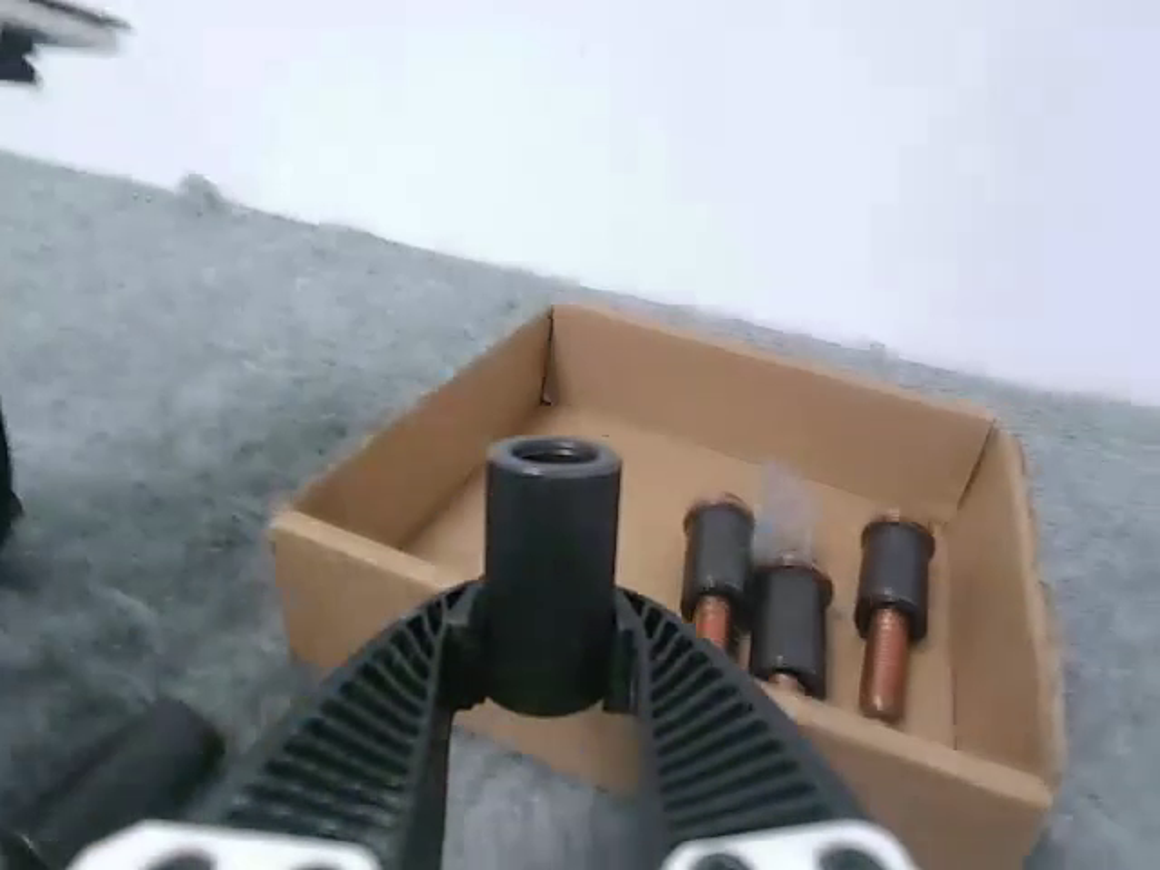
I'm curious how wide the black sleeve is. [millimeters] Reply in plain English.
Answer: I'd estimate 18 millimeters.
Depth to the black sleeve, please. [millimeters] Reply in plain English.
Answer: Maybe 107 millimeters.
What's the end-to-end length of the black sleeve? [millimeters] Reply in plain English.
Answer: About 38 millimeters, I think.
